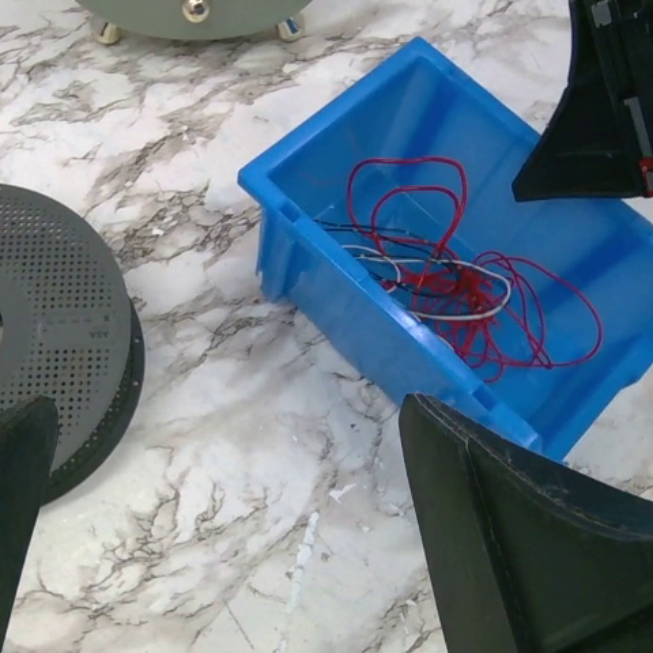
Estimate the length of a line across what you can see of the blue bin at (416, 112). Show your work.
Real size ≈ 23.6 cm
Edges: (297, 129), (619, 390)
Size in pixels = sqrt((619 - 297)^2 + (390 - 129)^2) = 414 px
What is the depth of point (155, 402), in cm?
39.0
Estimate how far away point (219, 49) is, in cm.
49.6
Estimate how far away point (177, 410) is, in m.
0.389
